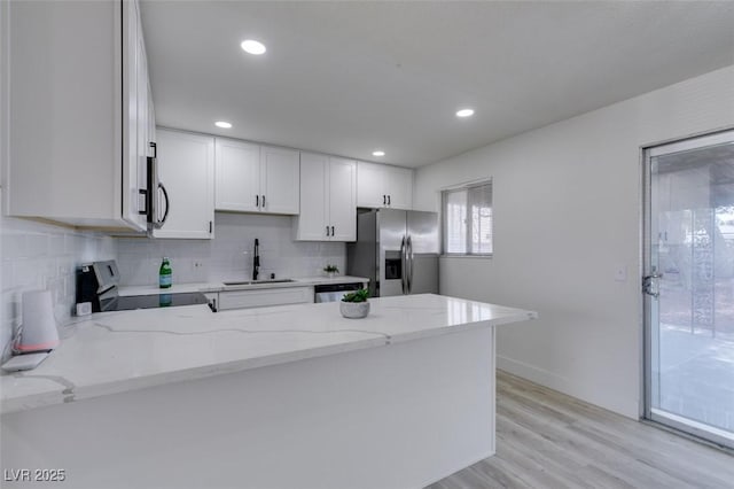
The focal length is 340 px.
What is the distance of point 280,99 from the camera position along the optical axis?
2.62 m

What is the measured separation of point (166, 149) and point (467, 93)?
2.77 m

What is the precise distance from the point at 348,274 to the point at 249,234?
53.9 inches

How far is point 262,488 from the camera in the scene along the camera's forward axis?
1.34m

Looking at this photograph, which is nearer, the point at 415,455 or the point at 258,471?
the point at 258,471

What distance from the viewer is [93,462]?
105cm

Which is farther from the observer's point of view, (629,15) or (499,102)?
(499,102)

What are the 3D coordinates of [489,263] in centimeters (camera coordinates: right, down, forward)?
(136, 21, 375)

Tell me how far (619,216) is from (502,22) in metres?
1.83

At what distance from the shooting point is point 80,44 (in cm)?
111

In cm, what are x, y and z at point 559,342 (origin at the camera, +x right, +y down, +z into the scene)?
(174, 89, 305)

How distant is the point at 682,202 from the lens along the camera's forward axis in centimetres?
242

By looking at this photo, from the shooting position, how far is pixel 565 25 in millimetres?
1758

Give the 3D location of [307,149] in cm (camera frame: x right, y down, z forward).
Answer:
(-69, -111, 395)

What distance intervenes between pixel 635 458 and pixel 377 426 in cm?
174

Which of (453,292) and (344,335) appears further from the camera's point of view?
(453,292)

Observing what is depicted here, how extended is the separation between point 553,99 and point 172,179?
3428mm

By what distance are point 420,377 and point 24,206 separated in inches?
67.7

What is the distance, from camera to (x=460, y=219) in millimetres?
4246

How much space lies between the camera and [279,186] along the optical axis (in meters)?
3.80

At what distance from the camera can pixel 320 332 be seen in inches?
54.1

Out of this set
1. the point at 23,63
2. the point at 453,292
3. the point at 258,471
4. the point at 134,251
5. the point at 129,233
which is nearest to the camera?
the point at 23,63

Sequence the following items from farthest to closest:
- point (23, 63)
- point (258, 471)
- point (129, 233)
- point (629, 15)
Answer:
1. point (129, 233)
2. point (629, 15)
3. point (258, 471)
4. point (23, 63)
